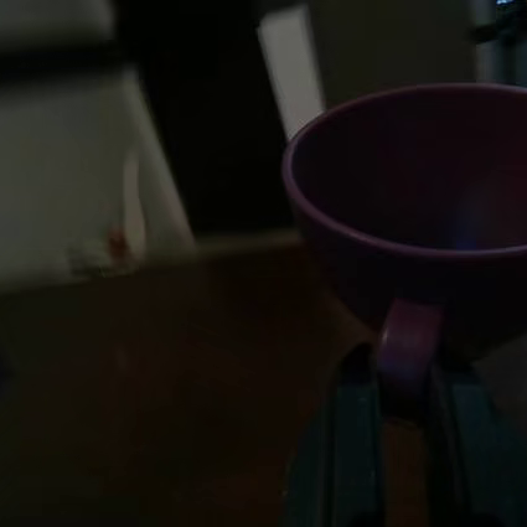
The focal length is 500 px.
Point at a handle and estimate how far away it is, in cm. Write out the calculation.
Position in the image: (413, 325)
Edges: (394, 416), (417, 304)
Size in pixels = sqrt((417 - 394)^2 + (416 - 304)^2) = 114 px
True size ≈ 2.3 cm
Distance = focal length * true size / size in pixels = 500 * 2.3 / 114 = 10.1 cm
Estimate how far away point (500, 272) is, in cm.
9.9
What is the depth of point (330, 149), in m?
0.157
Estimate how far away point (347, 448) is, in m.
0.076
